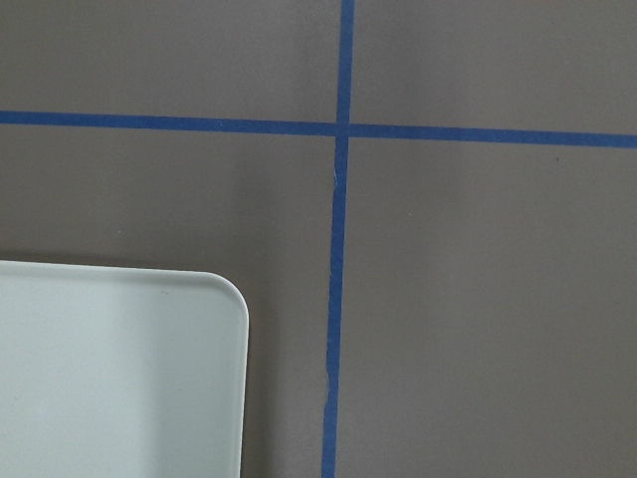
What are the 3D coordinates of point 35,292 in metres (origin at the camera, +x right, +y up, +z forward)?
(-0.214, -0.041, 0.345)

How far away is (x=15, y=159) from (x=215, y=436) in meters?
0.261

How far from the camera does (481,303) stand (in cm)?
34.6

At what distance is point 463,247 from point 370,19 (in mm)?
189

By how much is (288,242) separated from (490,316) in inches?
6.37

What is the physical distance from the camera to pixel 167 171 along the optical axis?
35.1cm

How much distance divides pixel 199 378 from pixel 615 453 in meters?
0.315

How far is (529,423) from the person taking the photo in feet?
1.121

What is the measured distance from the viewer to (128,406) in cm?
34.2

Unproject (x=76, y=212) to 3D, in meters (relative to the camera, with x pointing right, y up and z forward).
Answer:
(-0.185, 0.019, 0.351)

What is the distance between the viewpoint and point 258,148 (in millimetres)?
351

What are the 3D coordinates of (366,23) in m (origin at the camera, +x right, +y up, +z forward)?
(0.037, 0.165, 0.354)

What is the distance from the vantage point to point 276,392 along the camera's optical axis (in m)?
0.343

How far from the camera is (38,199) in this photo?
351mm

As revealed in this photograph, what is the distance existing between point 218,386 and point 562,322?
0.262m

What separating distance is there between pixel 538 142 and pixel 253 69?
226 millimetres

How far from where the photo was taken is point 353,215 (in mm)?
349

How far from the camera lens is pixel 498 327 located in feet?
1.131
